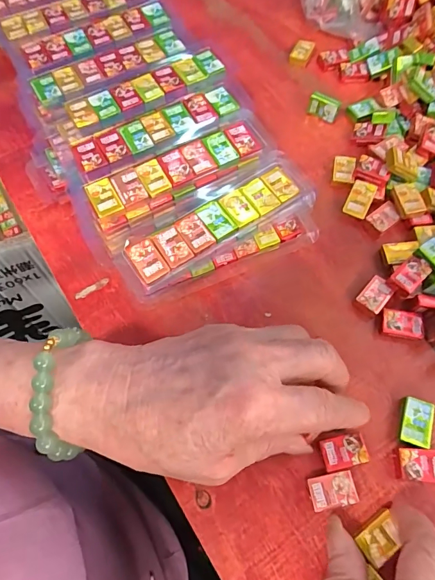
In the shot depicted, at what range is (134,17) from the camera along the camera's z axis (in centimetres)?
32.2

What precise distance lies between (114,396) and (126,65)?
251mm

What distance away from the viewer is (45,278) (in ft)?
1.372

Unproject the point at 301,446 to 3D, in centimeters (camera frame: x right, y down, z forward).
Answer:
(4.6, 8.6, 21.5)

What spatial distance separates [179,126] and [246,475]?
0.752ft

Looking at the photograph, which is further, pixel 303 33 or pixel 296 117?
pixel 303 33

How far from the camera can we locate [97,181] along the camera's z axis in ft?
0.823

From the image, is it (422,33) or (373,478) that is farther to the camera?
(422,33)

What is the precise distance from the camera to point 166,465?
17.8 centimetres

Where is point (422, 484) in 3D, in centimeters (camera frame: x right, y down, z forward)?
(11.5, 10.9, 22.0)

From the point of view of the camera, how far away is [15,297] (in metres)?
0.424

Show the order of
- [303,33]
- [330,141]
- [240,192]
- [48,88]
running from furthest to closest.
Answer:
[303,33] > [330,141] > [48,88] > [240,192]

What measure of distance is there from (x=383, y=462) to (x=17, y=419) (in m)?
0.199

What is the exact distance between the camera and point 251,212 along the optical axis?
253 mm

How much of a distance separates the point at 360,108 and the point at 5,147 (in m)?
0.296

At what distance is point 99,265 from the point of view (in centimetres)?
27.2

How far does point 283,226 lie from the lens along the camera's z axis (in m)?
0.281

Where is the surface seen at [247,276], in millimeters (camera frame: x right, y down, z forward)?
(21, -10, 272)

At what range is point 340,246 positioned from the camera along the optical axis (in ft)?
0.935

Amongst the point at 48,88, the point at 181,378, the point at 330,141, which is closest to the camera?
the point at 181,378

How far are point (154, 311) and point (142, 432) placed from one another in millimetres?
98

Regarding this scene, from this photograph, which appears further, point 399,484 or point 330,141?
point 330,141

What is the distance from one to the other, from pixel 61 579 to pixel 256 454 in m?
0.130
